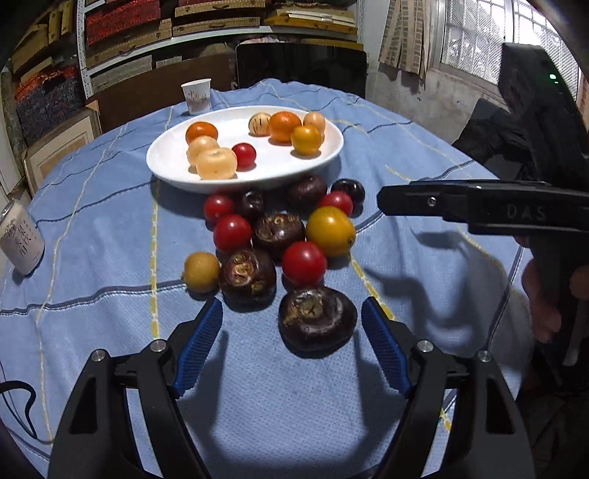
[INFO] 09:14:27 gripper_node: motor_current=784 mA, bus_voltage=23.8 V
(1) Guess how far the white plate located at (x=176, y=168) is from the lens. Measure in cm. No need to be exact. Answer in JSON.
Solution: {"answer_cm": 25}
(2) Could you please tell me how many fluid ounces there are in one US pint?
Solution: 16 US fluid ounces
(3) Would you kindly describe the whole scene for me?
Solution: A table covered with a blue cloth holds a white plate of orange and pale round produce, with more red, yellow and dark brown round items lying in front of it. Black gripper jaws with blue pads reach in from the bottom, and a black device held by a hand is on the right. Shelves with stacked items and a window can be seen in the background.
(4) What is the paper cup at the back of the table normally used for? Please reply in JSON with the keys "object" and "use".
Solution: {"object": "paper cup", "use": "holding drinks"}
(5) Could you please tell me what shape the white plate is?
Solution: The white plate is oval.
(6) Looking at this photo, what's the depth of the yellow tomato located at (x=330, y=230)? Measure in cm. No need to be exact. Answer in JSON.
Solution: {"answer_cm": 15}
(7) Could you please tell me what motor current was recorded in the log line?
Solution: The recorded motor current was 784 mA.
